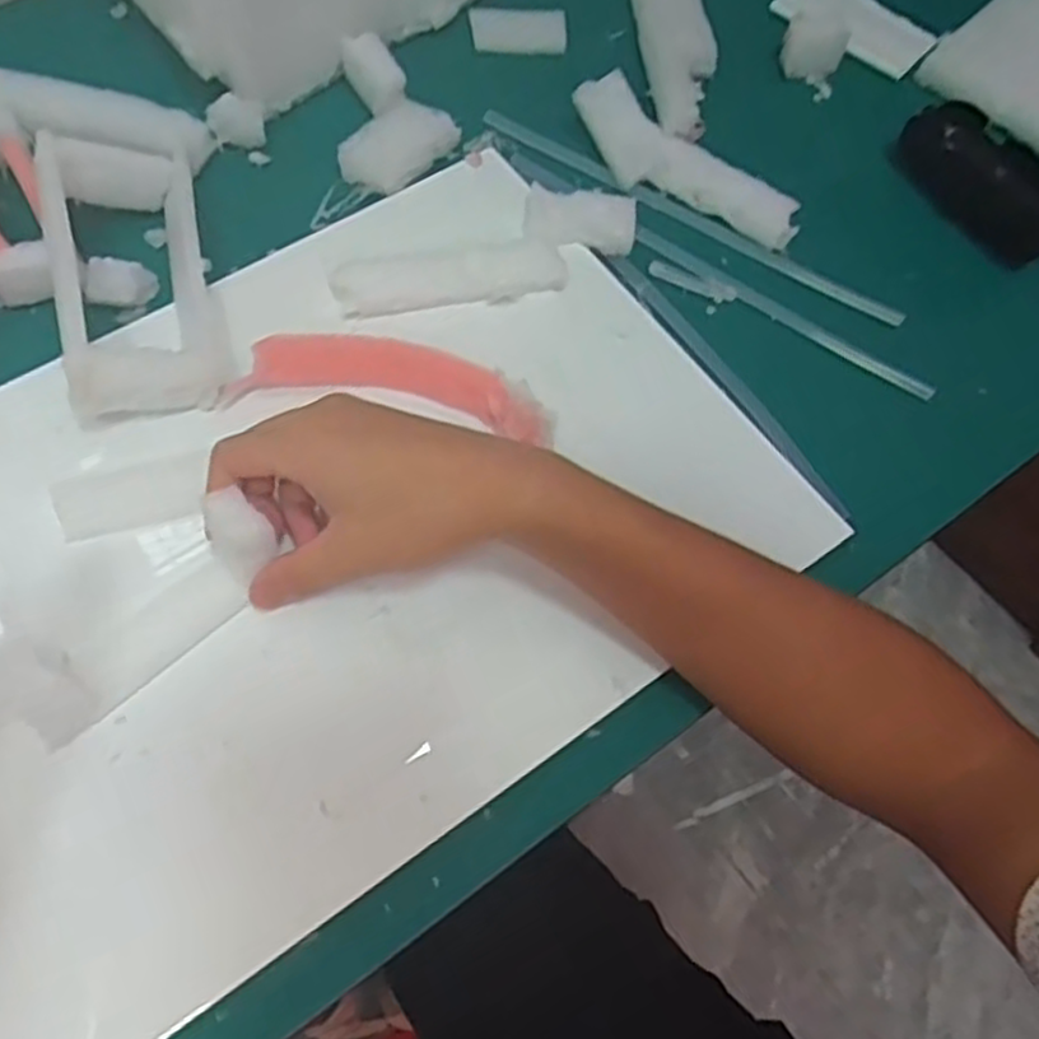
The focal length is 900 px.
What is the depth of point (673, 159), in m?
0.502
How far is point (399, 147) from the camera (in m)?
0.509
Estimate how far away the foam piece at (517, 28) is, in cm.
57.5
